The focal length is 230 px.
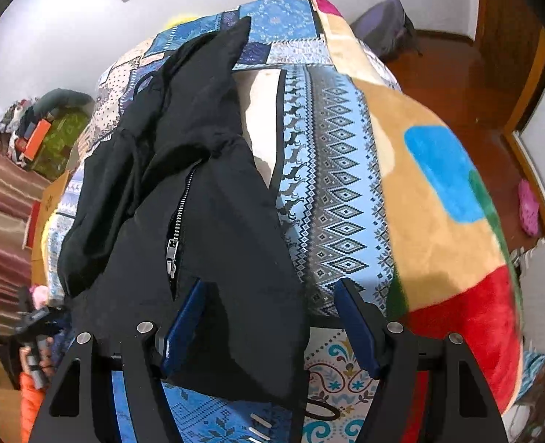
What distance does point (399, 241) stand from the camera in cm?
13.5

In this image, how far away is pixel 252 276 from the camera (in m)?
0.12

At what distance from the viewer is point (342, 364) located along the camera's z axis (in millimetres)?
99

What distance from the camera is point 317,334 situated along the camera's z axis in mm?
112

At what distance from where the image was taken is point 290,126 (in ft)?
0.58

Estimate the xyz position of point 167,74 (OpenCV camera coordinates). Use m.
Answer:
(-0.146, -0.209, 0.245)

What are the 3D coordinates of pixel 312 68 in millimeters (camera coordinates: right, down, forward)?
(60, -227, 277)

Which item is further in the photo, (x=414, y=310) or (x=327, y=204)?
(x=327, y=204)

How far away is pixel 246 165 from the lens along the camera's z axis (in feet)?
0.48

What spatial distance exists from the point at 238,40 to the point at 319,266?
0.27m

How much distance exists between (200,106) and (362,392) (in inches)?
9.76

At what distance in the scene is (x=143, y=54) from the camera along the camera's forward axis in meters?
0.45

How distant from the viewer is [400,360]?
0.05 meters

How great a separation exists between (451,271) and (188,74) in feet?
1.12

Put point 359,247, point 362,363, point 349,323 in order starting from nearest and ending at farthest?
point 362,363 → point 349,323 → point 359,247

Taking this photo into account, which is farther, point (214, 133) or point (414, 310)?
point (214, 133)

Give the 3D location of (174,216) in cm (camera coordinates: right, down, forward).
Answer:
(-6.4, -0.4, 14.0)

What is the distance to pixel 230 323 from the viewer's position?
104 mm

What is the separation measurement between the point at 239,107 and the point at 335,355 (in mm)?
211

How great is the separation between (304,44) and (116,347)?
55.1cm

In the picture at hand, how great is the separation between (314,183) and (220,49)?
21.7cm

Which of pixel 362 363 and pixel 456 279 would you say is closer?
pixel 362 363

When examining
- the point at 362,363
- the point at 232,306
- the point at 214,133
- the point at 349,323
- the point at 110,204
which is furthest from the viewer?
the point at 110,204
